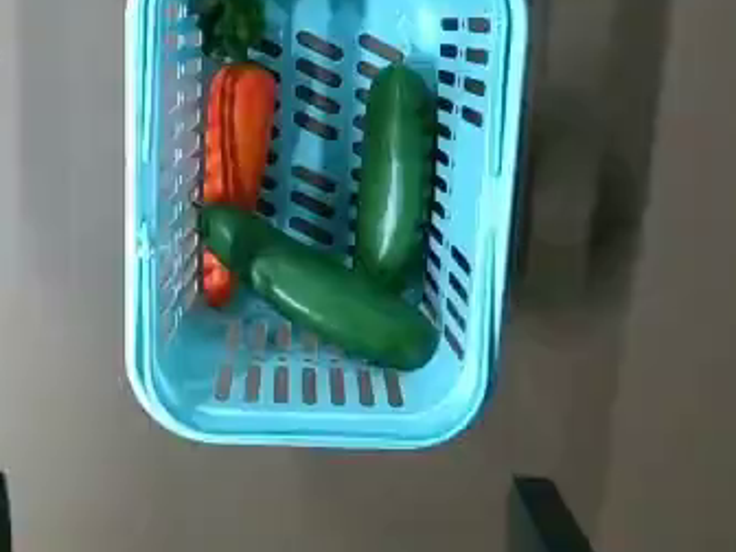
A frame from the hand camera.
viewer distance to the shopping basket at 480,193 (millimeters): 458
the surface at 386,500 farther than the surface at 117,60 by (millimeters): 114
the surface at 112,445 z-depth (millimeters): 630
the surface at 570,125 z-depth (millimeters): 584
more remote of the surface at 224,406 and the surface at 334,469: surface at 334,469
the surface at 165,305 distance from lens (millimeters): 483
spatial distance the shopping basket at 480,193 to the surface at 386,500 (millimeters): 297
